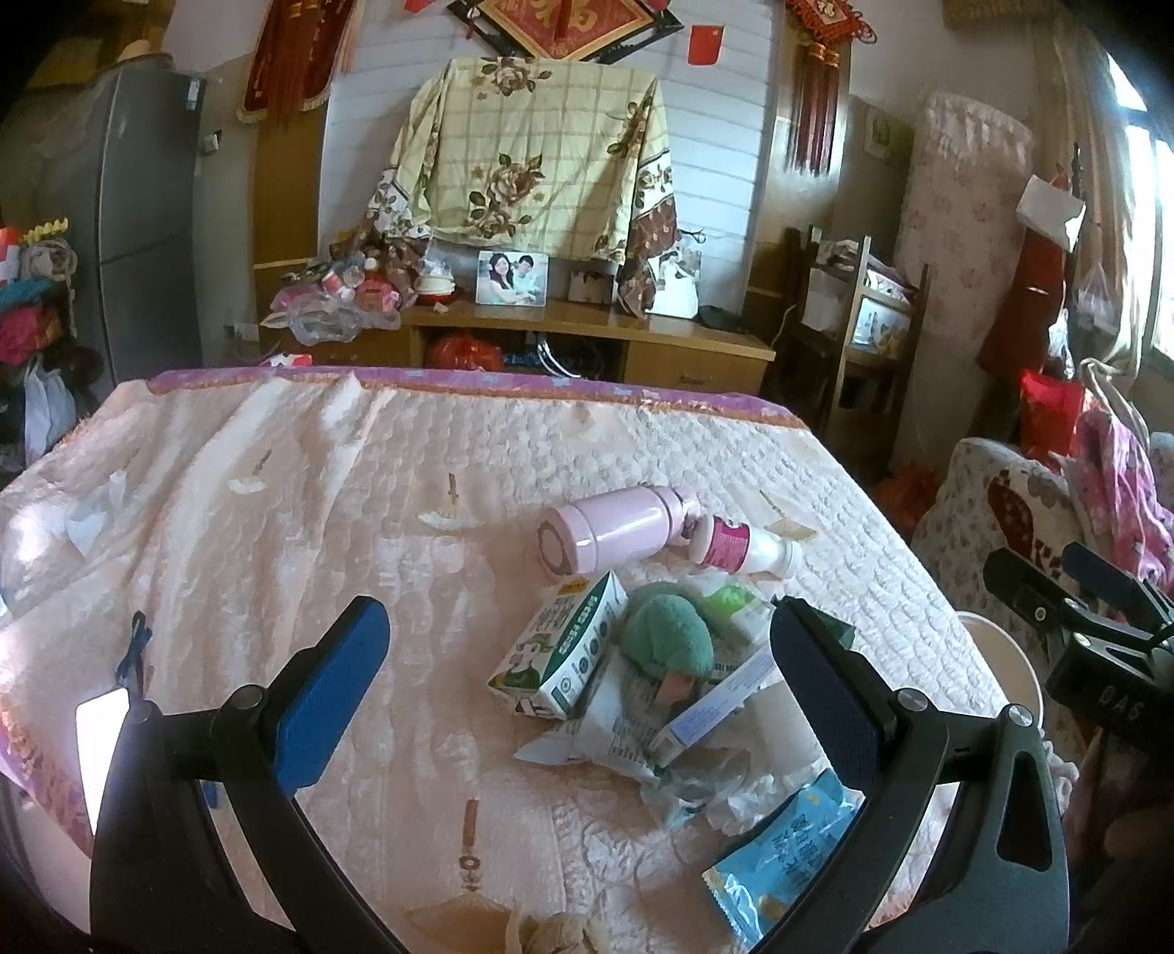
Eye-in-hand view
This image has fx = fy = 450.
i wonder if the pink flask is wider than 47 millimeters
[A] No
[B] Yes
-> B
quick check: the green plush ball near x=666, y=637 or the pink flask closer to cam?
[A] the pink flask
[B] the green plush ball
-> B
